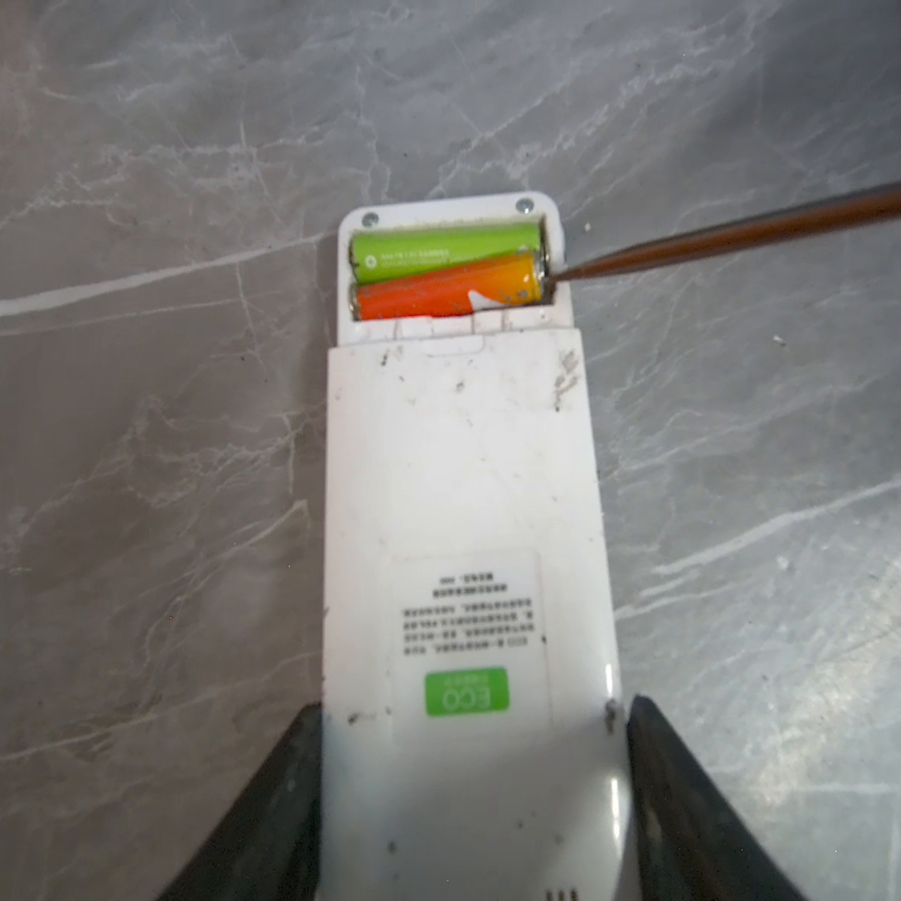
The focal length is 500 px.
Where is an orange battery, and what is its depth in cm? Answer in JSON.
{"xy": [491, 283], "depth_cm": 11.0}
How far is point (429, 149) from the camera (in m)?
0.135
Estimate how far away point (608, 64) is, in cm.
12.9
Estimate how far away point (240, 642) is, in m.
0.134
